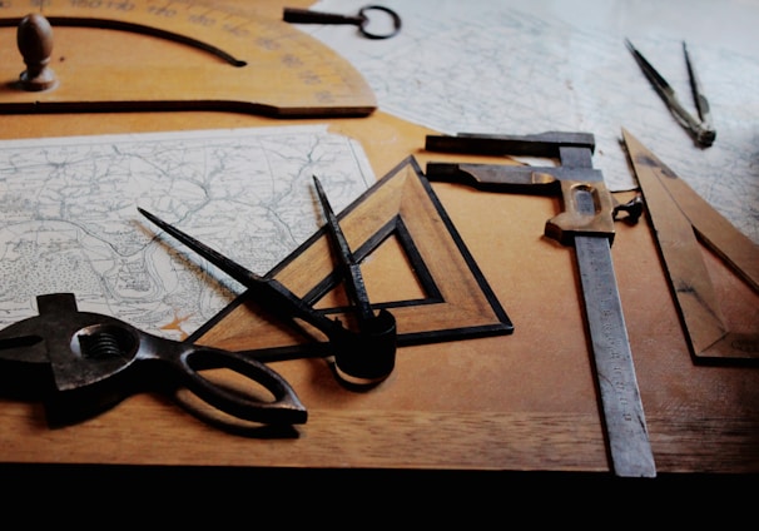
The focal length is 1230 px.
1. How far away from the viewer does the vernier caliper at x=589, y=256 sit? Tell me briefly.
Roughly 71.2 centimeters.
2. Depth estimate for the triangle ruler at x=388, y=264, please. Tell me briefly.
Looks like 69.8 centimeters.
3. what is distance between the triangle ruler at x=388, y=264 and the vernier caliper at x=589, y=256
Tell me briefly.
It comes to 11.7 centimeters.
